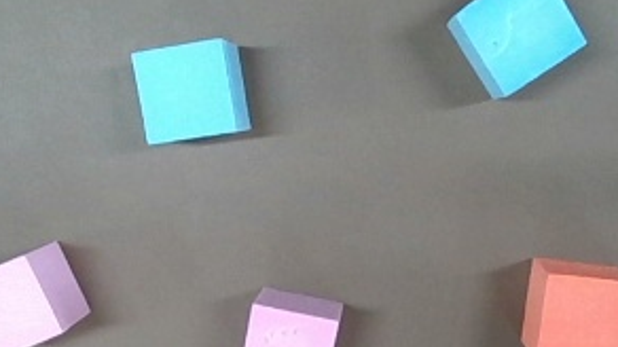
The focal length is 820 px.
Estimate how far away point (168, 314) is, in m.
0.620
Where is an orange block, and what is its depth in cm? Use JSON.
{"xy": [578, 303], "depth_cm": 53.4}
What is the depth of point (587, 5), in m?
0.552
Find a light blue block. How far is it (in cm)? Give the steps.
Pixel: (513, 30)
Edges: (471, 62), (564, 0)
Apparent size = √((564 − 471)² + (62 − 0)²) = 112 px
Physical size ≈ 6.6 cm
Distance = focal length × physical size / apparent size = 820 × 6.6 / 112 = 48.3 cm
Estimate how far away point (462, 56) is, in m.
0.565
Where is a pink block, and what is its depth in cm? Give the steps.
Pixel: (20, 303)
Edges: (3, 262), (39, 344)
Apparent size = √((39 − 3)² + (344 − 262)²) = 90 px
Physical size ≈ 6.1 cm
Distance = focal length × physical size / apparent size = 820 × 6.1 / 90 = 55.6 cm
